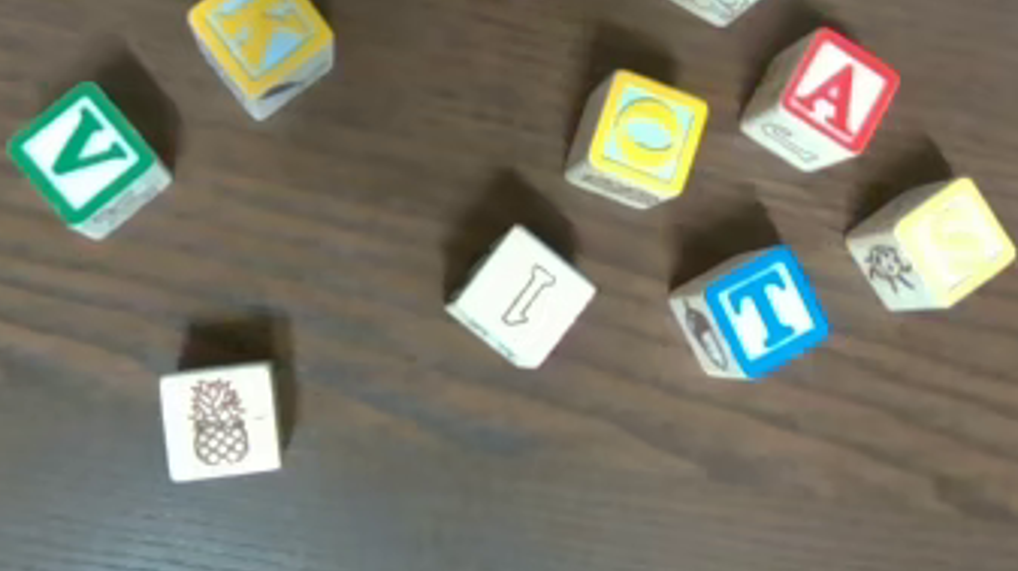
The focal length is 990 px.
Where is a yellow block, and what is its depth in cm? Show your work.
Location: (950, 231)
Edges: (928, 201), (981, 281)
Apparent size = √((981 - 928)² + (281 - 201)²) = 96 px
True size ≈ 2.9 cm
Distance = focal length × true size / apparent size = 990 × 2.9 / 96 = 29.9 cm
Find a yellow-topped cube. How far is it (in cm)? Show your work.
Location: (267, 37)
Edges: (219, 70), (308, 3)
Apparent size = √((308 - 219)² + (70 - 3)²) = 111 px
True size ≈ 3.1 cm
Distance = focal length × true size / apparent size = 990 × 3.1 / 111 = 27.6 cm
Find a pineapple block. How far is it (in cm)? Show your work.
Location: (219, 400)
Edges: (164, 429), (275, 415)
Apparent size = √((275 - 164)² + (429 - 415)²) = 112 px
True size ≈ 3.0 cm
Distance = focal length × true size / apparent size = 990 × 3.0 / 112 = 26.5 cm
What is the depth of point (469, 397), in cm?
30.8
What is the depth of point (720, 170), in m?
0.317
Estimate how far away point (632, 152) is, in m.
0.283
